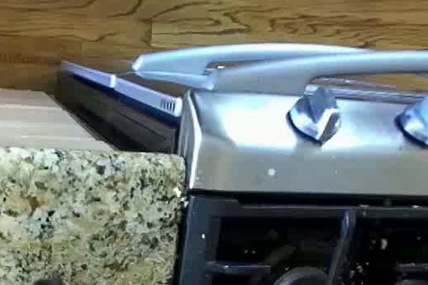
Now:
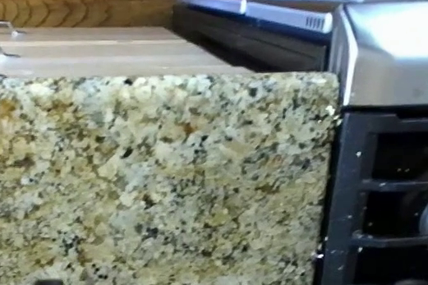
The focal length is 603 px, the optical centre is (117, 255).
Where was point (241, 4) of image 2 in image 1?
[111, 79]
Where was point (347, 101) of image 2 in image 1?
[192, 184]
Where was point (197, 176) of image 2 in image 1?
[44, 251]
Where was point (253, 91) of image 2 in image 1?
[101, 169]
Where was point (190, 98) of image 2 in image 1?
[36, 172]
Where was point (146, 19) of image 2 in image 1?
[29, 83]
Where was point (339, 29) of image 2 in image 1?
[187, 114]
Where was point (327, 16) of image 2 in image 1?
[177, 100]
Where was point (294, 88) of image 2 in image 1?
[142, 168]
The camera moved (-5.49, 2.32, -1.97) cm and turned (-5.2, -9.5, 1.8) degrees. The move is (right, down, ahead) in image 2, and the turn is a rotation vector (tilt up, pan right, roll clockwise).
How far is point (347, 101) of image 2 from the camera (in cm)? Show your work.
Same point in image 1: (192, 184)
Lens distortion: small
With the camera's turn undone = (192, 184) rotated by (5.2, 9.5, -1.8) degrees = (295, 120)
Shift in x = 295 - 347 = -52 px
Pixels from centre = 295 - 117 = 178 px
Depth = (focal length * move right - pixels from centre * move ahead) / shift = (603 * (-5.49) - 178 * (-1.97)) / (-52) = (-3310.47 - (-350.66)) / (-52) = -2959.81 / (-52) = 56.9 cm
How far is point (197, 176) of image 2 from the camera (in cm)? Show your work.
Same point in image 1: (44, 251)
Lens distortion: small
With the camera's turn undone = (44, 251) rotated by (5.2, 9.5, -1.8) degrees = (143, 197)
Shift in x = 143 - 197 = -54 px
Pixels from centre = 143 - 117 = 26 px
Depth = (focal length * move right - pixels from centre * move ahead) / shift = (603 * (-5.49) - 26 * (-1.97)) / (-54) = (-3310.47 - (-51.22)) / (-54) = -3259.25 / (-54) = 60.4 cm
